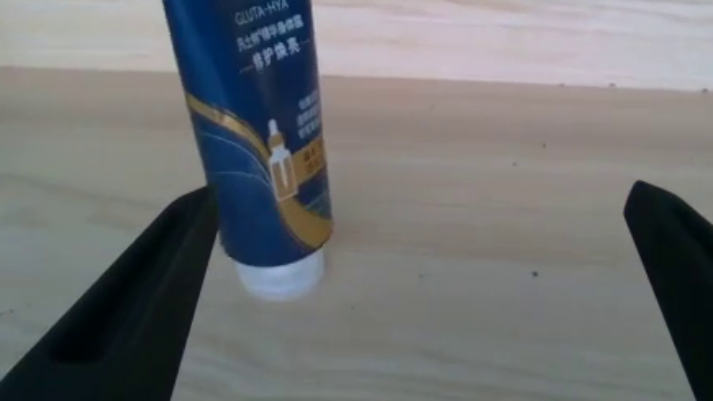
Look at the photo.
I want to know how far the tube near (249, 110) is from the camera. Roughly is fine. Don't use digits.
Twenty-four centimetres
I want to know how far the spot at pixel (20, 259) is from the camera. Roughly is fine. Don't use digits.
Thirty-four centimetres
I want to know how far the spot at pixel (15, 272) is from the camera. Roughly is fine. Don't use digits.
Thirty-three centimetres
